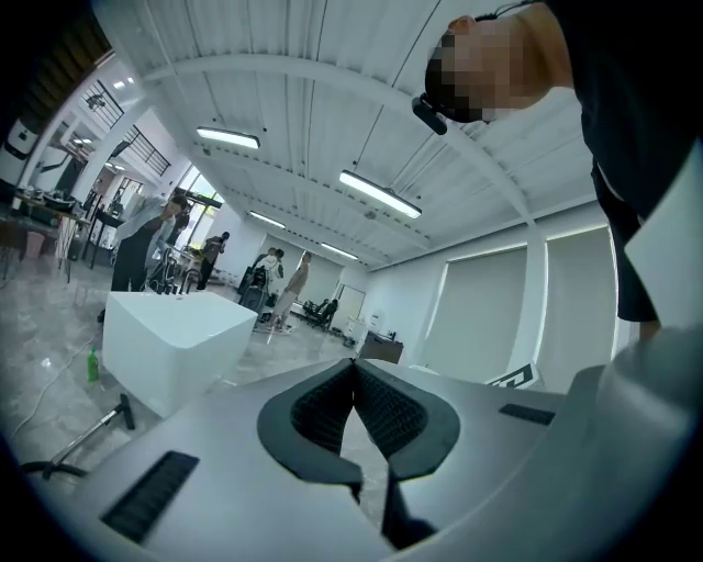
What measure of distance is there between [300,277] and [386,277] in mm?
2568

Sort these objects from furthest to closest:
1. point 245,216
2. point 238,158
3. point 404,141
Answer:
1. point 245,216
2. point 238,158
3. point 404,141

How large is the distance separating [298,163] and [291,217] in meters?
2.235

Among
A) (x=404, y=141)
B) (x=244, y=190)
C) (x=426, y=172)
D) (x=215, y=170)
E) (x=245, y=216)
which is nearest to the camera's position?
(x=404, y=141)

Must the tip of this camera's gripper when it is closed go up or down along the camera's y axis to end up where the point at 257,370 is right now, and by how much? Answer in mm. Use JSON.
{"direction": "down", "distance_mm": 1027}

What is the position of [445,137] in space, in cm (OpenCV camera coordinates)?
(82.7, -124.4, 107.5)

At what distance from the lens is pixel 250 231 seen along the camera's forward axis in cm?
467.3

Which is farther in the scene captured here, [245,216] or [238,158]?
[245,216]

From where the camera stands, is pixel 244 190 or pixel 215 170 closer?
pixel 215 170

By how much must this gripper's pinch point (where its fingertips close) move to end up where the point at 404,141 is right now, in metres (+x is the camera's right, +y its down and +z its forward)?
(0.570, -1.545, 1.328)

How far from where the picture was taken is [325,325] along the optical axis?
505.4 centimetres

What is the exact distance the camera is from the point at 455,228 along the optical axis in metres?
2.509

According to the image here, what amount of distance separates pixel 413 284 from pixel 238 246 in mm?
5198

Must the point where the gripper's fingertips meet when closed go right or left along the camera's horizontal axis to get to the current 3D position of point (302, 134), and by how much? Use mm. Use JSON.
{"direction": "left", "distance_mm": 637}

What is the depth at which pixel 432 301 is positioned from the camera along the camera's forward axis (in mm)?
2879

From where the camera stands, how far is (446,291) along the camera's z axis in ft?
9.028

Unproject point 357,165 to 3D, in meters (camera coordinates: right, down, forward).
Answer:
(0.089, -1.567, 2.015)

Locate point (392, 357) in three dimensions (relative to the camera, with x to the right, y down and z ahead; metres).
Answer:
(0.793, 1.492, 2.945)

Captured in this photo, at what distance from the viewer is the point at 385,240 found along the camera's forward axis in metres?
4.016

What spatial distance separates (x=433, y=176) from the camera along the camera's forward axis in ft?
5.711

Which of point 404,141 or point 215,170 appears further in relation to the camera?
point 215,170

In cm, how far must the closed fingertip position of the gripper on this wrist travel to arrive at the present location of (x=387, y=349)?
317.1

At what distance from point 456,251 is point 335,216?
2.643 meters

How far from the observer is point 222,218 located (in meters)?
4.507

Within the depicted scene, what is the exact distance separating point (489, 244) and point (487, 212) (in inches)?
20.71

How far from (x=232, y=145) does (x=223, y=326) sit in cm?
308.7

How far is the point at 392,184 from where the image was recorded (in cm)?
189.8
